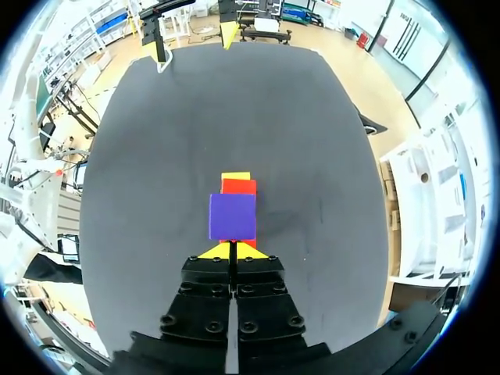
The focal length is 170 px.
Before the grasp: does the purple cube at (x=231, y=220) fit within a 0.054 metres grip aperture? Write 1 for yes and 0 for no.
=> 1
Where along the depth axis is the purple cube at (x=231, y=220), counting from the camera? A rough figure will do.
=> 0.12 metres.
